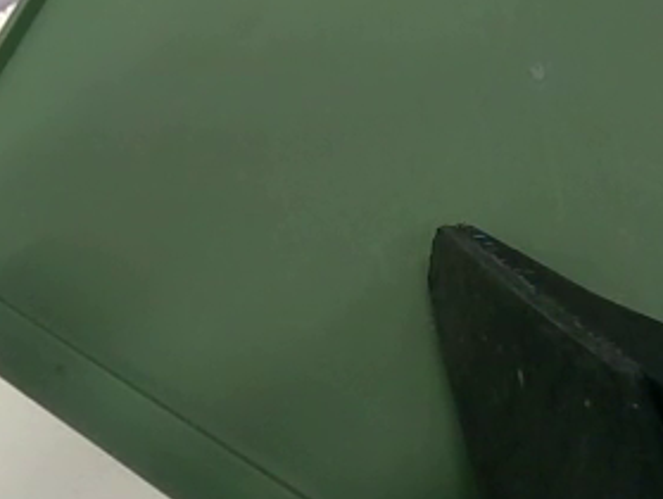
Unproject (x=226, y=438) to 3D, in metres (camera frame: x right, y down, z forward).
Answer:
(-0.018, 0.031, 0.157)

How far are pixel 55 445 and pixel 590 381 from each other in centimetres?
32.5

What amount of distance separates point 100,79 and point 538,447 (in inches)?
4.23

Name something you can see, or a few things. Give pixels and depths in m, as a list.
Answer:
- green box [450, 17]: 0.167 m

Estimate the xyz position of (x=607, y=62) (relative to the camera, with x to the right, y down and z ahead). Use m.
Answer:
(0.047, -0.032, 0.165)

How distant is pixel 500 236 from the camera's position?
6.18 inches

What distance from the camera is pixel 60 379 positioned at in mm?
164

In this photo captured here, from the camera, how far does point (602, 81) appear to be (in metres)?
0.160

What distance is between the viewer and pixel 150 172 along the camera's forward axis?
170mm

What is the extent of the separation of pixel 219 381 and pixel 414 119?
0.056 metres

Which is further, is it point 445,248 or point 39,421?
point 39,421

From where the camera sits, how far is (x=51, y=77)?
17.8cm

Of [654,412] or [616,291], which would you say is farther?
[616,291]

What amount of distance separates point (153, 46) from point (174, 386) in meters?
0.065

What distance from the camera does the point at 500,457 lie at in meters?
0.130

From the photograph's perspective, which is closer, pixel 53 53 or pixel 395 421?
pixel 395 421

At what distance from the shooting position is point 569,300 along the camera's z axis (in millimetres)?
113

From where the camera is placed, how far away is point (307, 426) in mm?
156
